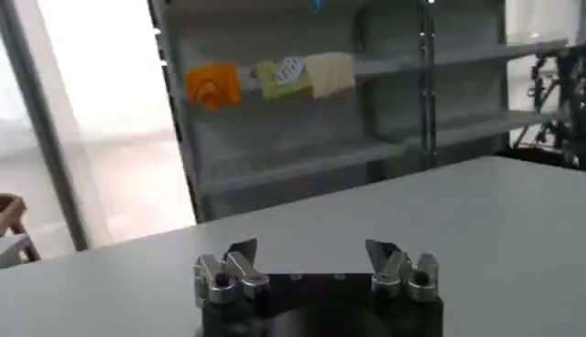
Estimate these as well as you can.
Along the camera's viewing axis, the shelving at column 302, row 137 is 1.58 m out.
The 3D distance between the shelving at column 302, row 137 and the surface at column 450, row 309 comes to 1.31 m.
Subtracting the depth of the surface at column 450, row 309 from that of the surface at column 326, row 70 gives 0.85 m.
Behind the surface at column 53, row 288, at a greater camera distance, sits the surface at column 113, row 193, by 1.18 m.
